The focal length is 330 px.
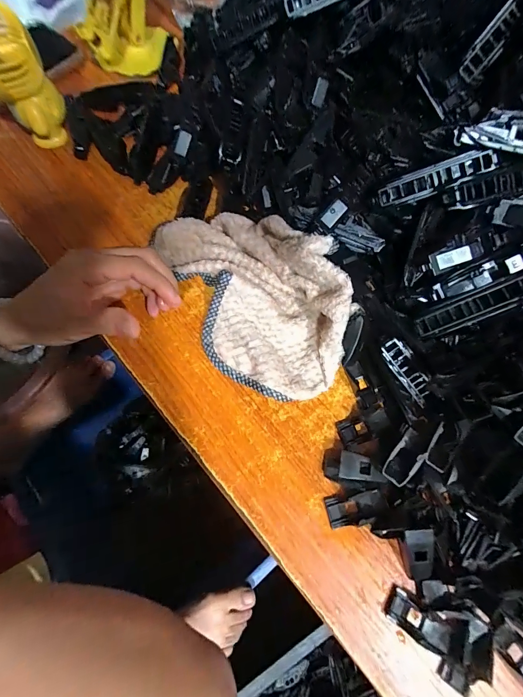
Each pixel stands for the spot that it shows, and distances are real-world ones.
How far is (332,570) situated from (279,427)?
97 millimetres

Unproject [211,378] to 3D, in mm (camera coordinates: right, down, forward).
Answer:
(-40, 23, 268)

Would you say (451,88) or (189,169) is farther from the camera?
(189,169)

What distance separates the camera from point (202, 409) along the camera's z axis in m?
0.263

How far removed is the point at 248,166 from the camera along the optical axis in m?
0.284

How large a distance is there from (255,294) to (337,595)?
21.3 cm

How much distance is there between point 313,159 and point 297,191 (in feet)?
0.097

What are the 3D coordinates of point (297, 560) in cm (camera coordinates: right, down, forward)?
(2.4, 14.0, 23.8)

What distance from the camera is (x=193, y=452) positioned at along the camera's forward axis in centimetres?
25.4

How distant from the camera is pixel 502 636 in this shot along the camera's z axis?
22.7cm

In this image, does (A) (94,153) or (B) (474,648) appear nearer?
(B) (474,648)

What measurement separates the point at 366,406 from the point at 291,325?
86 millimetres

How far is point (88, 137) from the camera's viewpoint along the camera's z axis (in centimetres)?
31.8

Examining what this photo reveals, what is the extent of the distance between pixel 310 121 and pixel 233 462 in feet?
0.952

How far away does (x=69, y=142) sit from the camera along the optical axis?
1.047 ft

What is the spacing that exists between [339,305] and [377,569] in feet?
0.590

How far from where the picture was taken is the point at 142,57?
0.356 meters

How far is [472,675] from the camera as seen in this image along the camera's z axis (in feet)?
0.721

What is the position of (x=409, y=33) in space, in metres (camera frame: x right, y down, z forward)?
(0.107, -0.229, 0.221)

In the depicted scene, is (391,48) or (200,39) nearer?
(391,48)

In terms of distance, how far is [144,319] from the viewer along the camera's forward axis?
27.9 cm
